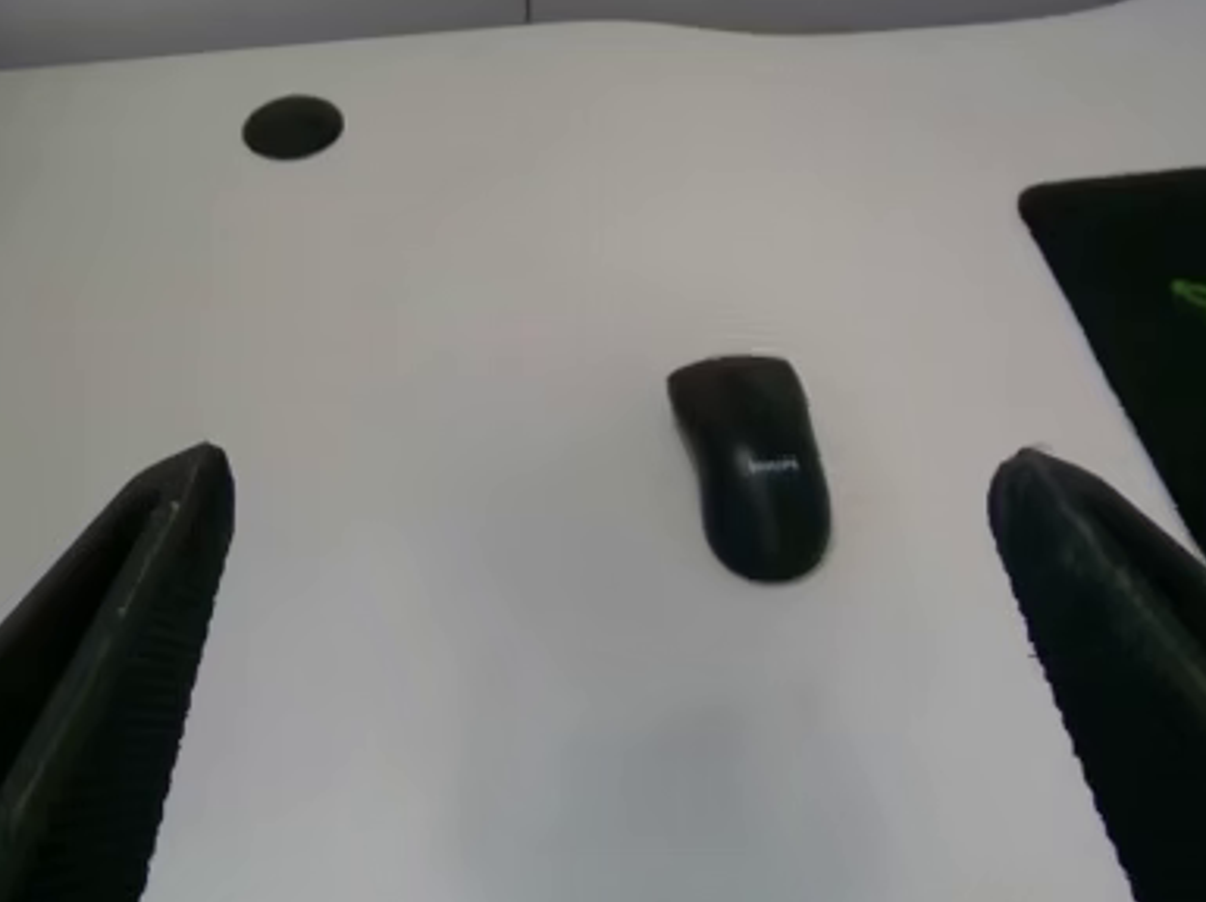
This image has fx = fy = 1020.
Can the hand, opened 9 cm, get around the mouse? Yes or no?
yes
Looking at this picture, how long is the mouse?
10.6 cm
